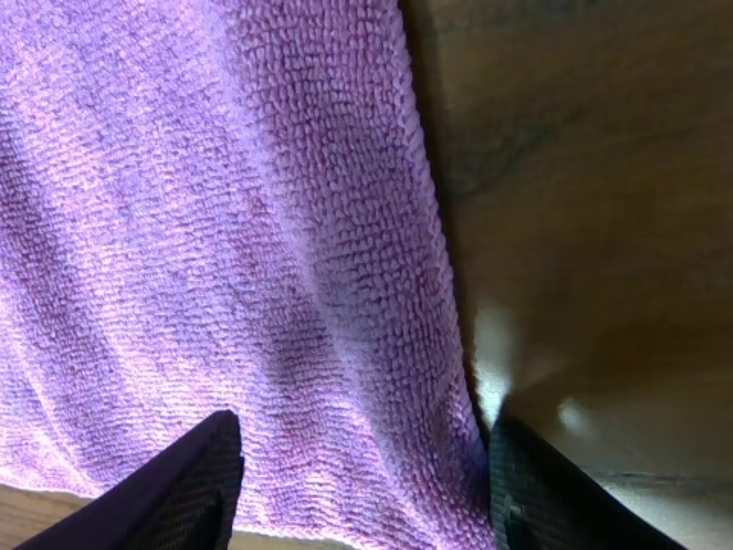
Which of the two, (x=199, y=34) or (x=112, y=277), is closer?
(x=199, y=34)

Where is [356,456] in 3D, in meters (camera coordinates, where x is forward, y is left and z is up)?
(0.102, 0.002, -0.037)

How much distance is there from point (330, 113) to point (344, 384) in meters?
0.051

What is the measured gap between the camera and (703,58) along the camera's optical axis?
0.064 metres

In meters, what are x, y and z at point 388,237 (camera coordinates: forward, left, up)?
(0.082, -0.004, 0.006)

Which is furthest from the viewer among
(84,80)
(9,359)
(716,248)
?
(9,359)

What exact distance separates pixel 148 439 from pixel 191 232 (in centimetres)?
6.4

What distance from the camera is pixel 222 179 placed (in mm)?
97

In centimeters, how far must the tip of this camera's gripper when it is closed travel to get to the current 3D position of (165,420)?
6.1

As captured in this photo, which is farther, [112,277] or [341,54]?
[112,277]

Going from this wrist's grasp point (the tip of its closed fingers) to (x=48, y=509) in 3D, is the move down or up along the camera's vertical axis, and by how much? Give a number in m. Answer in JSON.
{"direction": "down", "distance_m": 0.058}

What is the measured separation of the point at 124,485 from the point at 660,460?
0.276 feet

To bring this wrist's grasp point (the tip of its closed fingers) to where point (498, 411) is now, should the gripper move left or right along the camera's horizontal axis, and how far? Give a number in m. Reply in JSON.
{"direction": "right", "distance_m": 0.025}

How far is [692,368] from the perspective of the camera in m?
0.077

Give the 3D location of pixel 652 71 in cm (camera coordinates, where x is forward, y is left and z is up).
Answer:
(6.6, -3.9, 2.8)

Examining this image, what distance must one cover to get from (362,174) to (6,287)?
11.1 centimetres

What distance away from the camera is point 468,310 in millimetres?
88

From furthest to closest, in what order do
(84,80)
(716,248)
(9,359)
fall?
(9,359), (84,80), (716,248)

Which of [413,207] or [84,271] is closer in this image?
[413,207]

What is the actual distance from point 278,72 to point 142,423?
0.100 meters

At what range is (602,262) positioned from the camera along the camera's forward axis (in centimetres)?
7.7

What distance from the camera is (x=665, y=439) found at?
8.2 centimetres

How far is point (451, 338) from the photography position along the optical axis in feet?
0.289

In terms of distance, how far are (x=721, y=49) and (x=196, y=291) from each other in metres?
0.099

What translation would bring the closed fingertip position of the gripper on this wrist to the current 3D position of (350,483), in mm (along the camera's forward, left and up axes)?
(9, 3, -9)

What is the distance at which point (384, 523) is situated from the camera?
10.2cm

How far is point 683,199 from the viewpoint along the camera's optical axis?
0.229 ft
